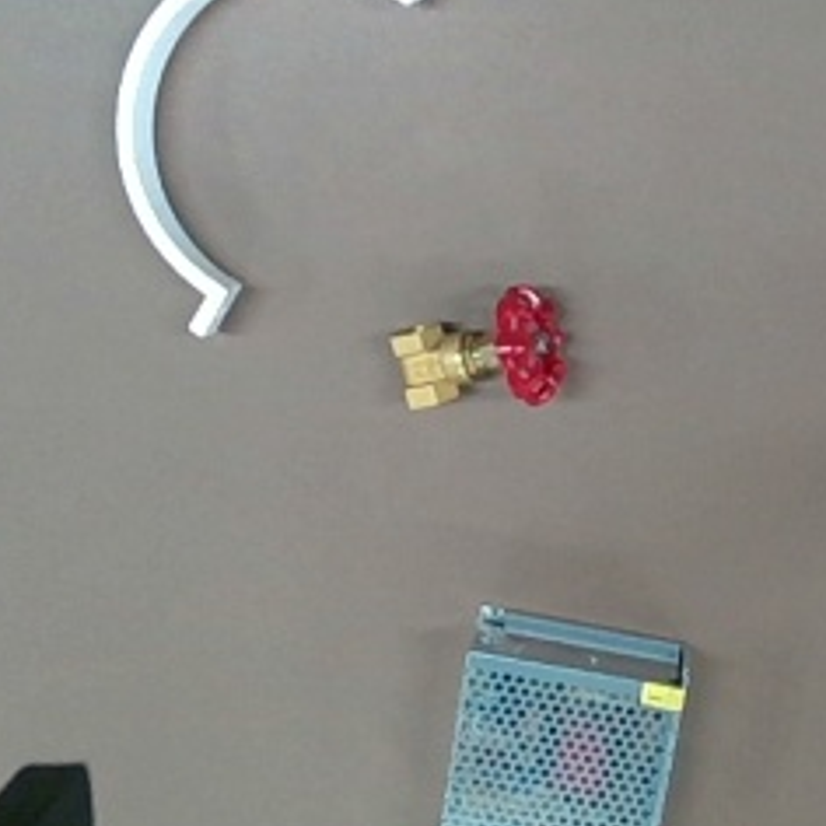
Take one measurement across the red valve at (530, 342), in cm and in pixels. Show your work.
Actual size ≈ 4.9 cm
Edges: (530, 288), (530, 404)
Size in the image = 404 - 288 = 116 px
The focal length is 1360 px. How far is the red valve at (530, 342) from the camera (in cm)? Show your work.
Distance = focal length × actual size / size in the image = 1360 × 4.9 / 116 = 57.4 cm
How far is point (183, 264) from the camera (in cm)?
59.4
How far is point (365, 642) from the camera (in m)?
0.647
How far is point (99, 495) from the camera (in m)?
0.642
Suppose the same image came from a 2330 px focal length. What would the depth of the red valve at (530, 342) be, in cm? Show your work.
Distance = focal length × actual size / size in the image = 2330 × 4.9 / 116 = 98.4 cm
